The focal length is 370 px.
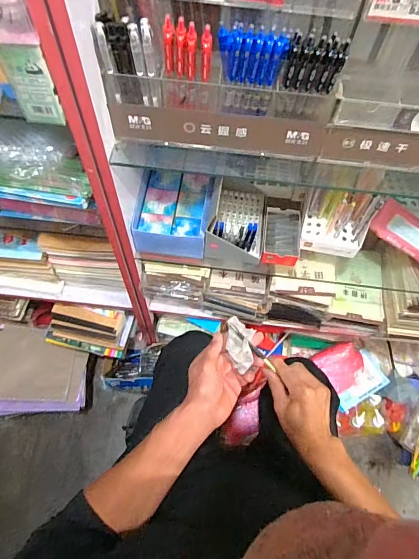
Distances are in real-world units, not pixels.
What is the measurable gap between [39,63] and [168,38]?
141mm

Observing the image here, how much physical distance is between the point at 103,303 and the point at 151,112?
62.0cm

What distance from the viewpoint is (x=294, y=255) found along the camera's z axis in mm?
725

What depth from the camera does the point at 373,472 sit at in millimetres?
1172

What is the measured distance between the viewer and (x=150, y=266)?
81.5 cm

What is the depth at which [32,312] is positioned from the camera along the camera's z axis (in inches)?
46.33

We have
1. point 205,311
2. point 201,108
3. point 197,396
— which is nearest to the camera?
point 201,108

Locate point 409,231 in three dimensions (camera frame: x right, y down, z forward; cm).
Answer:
(40.1, -9.6, 73.9)

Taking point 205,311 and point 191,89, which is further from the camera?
point 205,311

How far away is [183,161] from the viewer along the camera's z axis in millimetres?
556

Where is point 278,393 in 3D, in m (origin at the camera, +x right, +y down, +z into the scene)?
(0.108, 0.179, 0.576)

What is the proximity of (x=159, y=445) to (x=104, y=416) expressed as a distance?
0.771 m

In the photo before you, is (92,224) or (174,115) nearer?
(174,115)

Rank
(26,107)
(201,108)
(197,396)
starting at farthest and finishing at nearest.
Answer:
(197,396) → (201,108) → (26,107)

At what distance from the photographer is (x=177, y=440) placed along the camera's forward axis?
51.9 centimetres

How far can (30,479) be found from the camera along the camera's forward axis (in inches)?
45.35

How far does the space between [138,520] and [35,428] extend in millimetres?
846

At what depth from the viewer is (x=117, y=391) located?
123.2 cm

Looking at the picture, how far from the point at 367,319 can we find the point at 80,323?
0.755 metres

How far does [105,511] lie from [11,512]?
90.1 centimetres

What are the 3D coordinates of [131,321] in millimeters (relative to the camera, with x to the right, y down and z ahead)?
(-229, 122, 1081)

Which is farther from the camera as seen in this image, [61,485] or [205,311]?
[61,485]

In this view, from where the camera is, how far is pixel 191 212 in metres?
0.744
